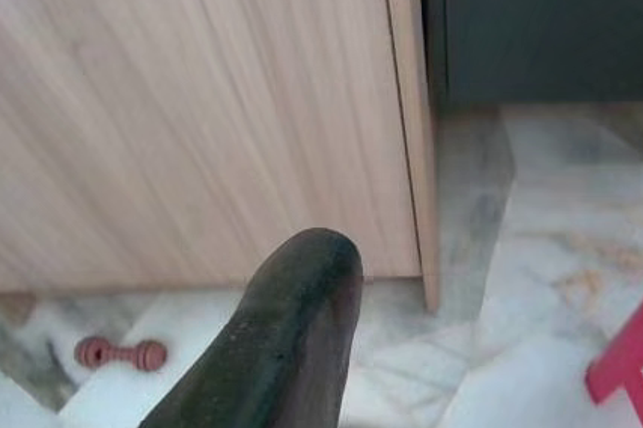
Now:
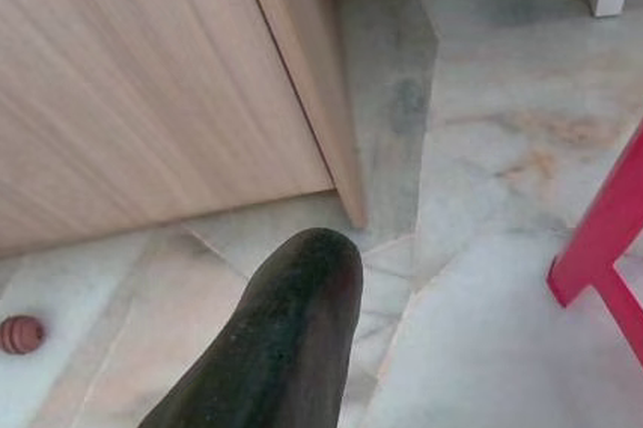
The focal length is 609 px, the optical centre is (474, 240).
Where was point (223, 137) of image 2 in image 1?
[349, 226]
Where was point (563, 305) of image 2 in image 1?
[596, 402]
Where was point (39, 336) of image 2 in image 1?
[163, 359]
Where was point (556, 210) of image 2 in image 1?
[598, 321]
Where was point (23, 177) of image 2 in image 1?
[196, 234]
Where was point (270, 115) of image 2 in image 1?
[389, 215]
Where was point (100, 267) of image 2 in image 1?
[216, 312]
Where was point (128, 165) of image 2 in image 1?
[273, 236]
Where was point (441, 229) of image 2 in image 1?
[500, 324]
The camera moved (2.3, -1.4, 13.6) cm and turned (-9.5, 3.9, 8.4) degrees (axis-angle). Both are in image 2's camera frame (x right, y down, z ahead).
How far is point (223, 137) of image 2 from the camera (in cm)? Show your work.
Match in image 1: (349, 226)
Lens distortion: small
Corrected for the turn = (349, 226) rotated by (9.5, -3.9, -8.4) degrees = (295, 145)
Disparity in x = 295 − 223 = 72 px
Pixels from centre = 295 − 474 = -179 px
Depth = (focal length × move right − pixels from centre × move ahead) ÷ disparity = (609 × 2.3 − (-179) × 13.6) ÷ 72 = (1400.7 − (-2434.4)) ÷ 72 = 3835.1 ÷ 72 = 53.3 cm
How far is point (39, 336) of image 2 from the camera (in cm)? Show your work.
Match in image 1: (163, 359)
Lens distortion: too large to triangulate
Estimated depth ≈ 66.3 cm
